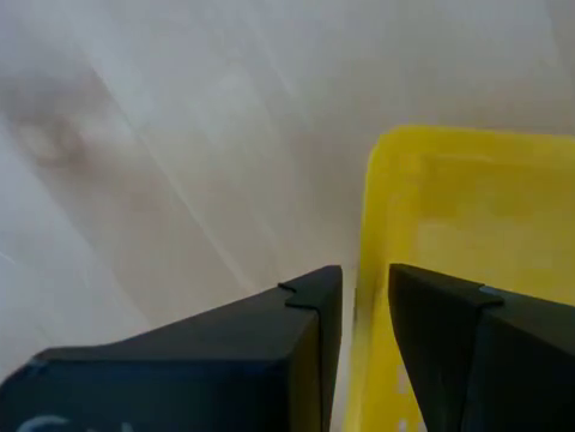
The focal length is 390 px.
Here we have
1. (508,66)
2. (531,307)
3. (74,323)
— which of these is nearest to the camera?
(531,307)

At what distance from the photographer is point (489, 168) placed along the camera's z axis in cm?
13.6

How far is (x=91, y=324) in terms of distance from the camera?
7.07 inches

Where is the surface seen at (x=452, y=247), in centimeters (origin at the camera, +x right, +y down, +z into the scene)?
(6.4, 1.2, 14.4)

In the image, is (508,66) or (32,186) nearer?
(508,66)

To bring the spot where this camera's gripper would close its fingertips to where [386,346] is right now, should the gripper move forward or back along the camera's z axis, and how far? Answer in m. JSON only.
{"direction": "forward", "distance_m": 0.042}

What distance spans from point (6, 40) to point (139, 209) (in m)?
0.07

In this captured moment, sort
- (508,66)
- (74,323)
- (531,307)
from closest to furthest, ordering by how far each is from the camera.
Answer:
(531,307) < (508,66) < (74,323)

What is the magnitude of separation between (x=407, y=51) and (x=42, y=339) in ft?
0.64

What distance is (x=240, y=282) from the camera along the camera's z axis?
0.543ft

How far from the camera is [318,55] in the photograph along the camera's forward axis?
0.443 feet

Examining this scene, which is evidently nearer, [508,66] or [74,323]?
[508,66]

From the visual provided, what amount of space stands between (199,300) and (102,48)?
0.10m

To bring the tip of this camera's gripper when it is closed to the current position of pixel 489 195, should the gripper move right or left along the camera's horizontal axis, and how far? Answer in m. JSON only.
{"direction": "right", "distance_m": 0.054}

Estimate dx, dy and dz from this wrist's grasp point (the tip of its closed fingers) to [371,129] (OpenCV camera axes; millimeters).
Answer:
(10, -52, 33)

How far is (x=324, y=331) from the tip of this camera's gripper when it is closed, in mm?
41

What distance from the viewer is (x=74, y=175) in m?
0.16

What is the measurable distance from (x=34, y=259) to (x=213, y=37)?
0.12 m

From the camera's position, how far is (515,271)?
0.14 m

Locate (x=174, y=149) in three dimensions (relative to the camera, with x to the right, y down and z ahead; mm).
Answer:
(-42, -25, 151)

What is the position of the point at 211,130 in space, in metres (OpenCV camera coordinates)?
(-0.028, -0.032, 0.147)

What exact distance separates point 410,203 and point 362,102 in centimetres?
4.1

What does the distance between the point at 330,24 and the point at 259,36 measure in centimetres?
2.5

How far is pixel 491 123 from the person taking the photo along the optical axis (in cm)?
13.5

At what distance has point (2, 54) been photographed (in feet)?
0.48

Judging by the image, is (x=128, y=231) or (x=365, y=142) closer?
(x=365, y=142)

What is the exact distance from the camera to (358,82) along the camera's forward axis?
5.35 inches
